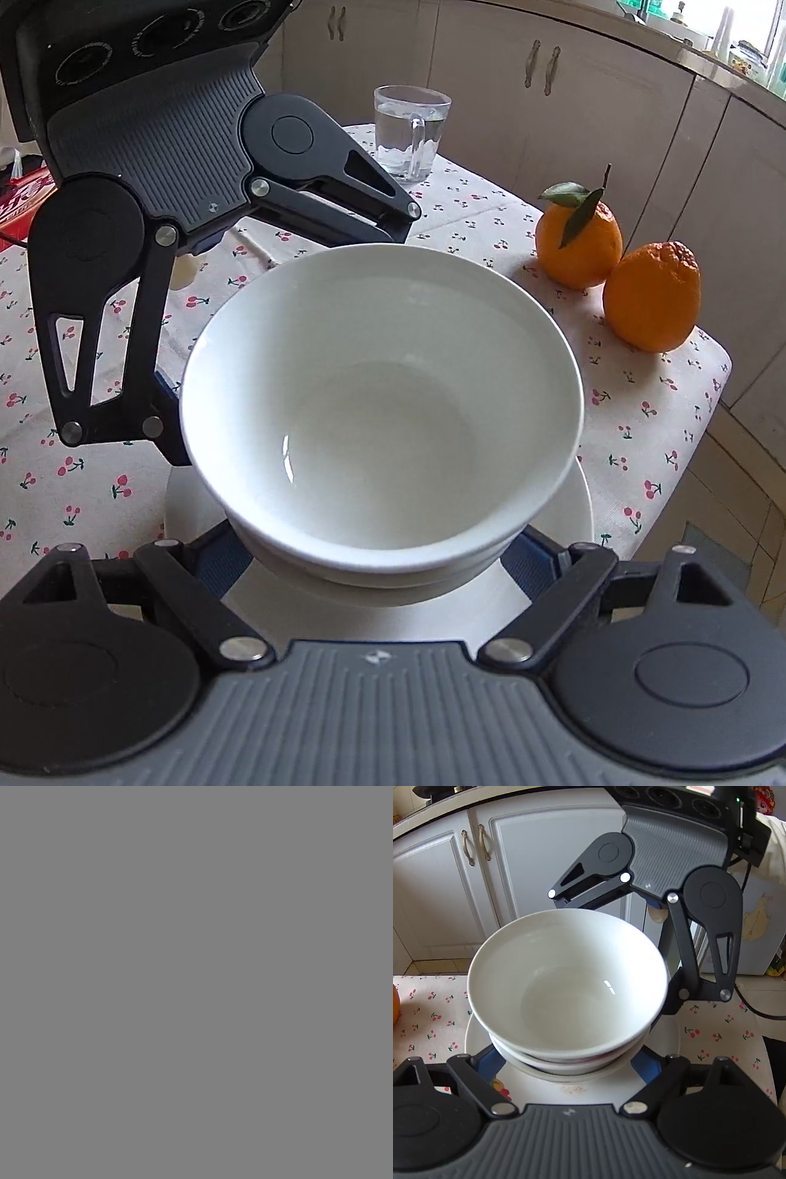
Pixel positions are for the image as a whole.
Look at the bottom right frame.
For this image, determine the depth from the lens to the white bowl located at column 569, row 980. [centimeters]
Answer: Around 16.1 cm.
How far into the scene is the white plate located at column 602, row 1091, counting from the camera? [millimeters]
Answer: Around 171 mm.
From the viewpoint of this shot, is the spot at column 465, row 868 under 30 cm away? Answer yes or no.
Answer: No.
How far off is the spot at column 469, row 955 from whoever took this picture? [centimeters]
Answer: Around 98.6 cm.
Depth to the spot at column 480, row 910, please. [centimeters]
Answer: Around 79.8 cm.
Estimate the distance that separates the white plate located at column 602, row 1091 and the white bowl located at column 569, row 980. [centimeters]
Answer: Around 9.6 cm.
